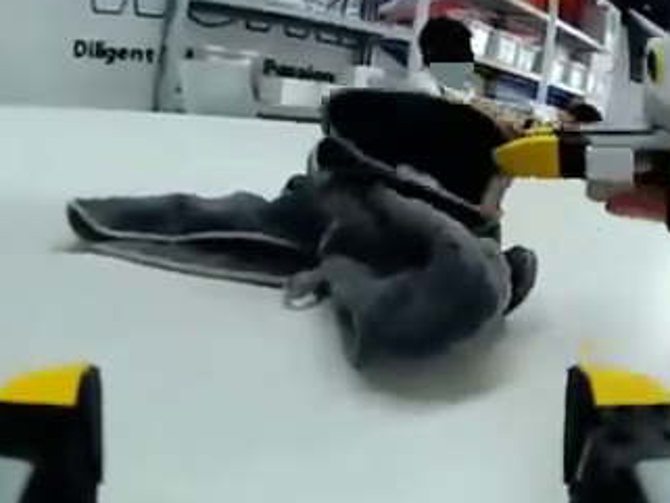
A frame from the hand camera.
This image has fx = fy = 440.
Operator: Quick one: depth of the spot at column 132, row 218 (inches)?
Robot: Approx. 12.8 in
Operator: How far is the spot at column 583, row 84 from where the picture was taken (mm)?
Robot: Approx. 3837 mm
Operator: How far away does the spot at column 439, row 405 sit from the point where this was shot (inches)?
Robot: Approx. 8.3 in
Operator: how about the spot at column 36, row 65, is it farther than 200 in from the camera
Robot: No
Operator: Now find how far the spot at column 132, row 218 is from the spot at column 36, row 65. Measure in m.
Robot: Approx. 2.537 m
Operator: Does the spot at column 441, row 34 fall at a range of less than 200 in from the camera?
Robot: Yes
